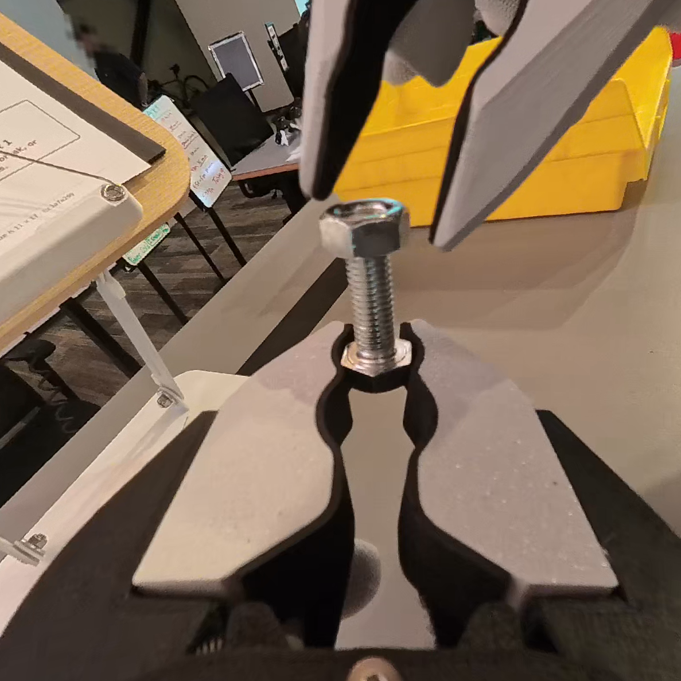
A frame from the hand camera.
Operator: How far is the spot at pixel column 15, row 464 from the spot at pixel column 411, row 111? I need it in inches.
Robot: around 69.0 in
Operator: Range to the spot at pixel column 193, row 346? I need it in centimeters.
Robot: around 48.8 cm
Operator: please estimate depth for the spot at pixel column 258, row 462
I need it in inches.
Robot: around 3.2 in
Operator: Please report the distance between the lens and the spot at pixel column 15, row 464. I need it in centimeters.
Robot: around 165.6 cm
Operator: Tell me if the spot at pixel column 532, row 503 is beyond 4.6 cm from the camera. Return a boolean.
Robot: true
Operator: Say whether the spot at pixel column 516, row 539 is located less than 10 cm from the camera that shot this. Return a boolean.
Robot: true
